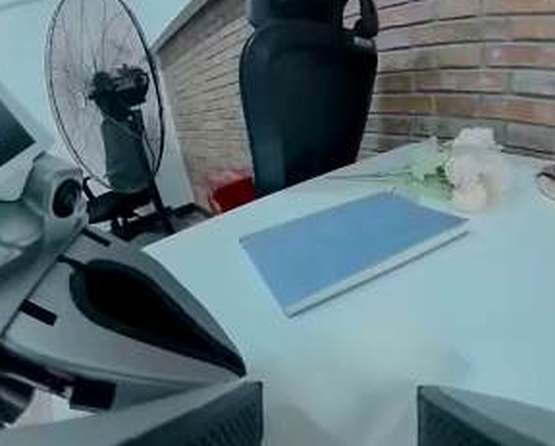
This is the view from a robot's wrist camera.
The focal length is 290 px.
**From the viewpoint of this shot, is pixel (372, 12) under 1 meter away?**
Yes

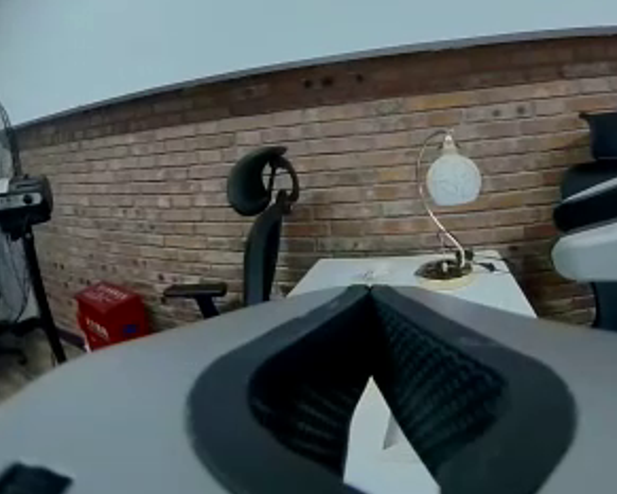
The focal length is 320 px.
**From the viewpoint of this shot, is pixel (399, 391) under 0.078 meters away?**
No

